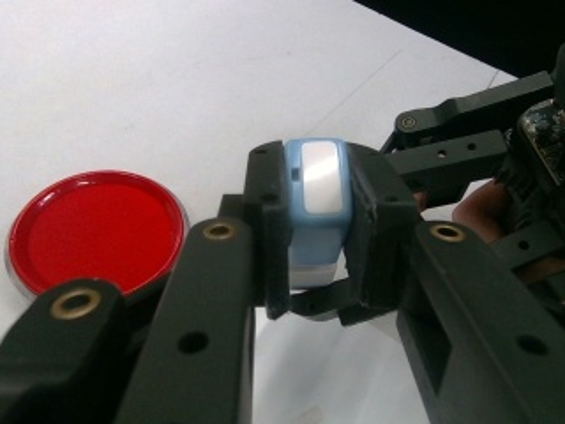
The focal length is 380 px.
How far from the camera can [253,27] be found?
35.6 centimetres

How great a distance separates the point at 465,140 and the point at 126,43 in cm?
27.1

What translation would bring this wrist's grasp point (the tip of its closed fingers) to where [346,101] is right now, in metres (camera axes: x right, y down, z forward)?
(0.047, -0.086, 0.205)

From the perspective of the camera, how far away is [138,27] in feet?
1.036

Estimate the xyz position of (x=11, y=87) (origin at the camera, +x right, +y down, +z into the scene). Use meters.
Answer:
(-0.173, -0.079, 0.244)

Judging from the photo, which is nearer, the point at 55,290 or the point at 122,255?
the point at 55,290

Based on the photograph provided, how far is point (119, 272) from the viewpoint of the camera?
0.556 feet

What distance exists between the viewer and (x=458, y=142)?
0.133 meters

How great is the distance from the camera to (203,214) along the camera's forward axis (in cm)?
21.5

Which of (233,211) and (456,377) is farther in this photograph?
(233,211)

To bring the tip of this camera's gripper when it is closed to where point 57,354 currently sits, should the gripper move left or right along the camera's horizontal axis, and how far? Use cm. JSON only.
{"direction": "left", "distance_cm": 3.6}

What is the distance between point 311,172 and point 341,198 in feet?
0.035

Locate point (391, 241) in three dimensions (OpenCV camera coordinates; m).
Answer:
(0.024, 0.006, 0.084)

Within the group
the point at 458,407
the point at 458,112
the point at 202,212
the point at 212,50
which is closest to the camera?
the point at 458,407

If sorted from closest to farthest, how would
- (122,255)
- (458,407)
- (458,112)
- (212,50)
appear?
1. (458,407)
2. (458,112)
3. (122,255)
4. (212,50)

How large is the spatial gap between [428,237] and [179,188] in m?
0.173

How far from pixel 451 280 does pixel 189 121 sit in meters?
0.228

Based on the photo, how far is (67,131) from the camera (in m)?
0.231

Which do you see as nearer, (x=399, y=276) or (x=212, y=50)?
(x=399, y=276)

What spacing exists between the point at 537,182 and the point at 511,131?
0.022 meters

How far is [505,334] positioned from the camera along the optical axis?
0.053m

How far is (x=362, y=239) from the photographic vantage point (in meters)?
0.089

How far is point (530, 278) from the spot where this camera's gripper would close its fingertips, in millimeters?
77

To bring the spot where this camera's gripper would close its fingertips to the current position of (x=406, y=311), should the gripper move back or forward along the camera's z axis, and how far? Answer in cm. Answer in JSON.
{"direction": "back", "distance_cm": 2.3}

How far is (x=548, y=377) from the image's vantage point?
4.7 centimetres

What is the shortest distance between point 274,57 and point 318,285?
25.8cm

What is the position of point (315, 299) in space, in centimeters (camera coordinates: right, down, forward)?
(1.1, 2.9, 12.8)
